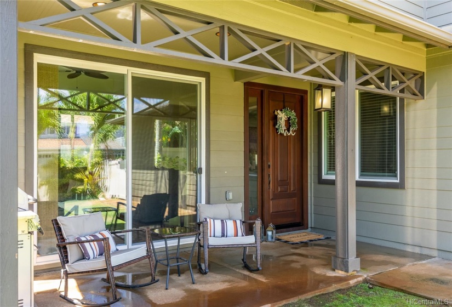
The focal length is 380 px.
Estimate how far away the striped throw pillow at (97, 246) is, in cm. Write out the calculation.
Edges: (80, 249), (112, 238)
True size ~ 30.8 cm
Size in pixels = sqrt((112 - 80)**2 + (249 - 238)**2) = 34 px
Depth = focal length * true size / size in pixels = 380 * 30.8 / 34 = 344.2 cm
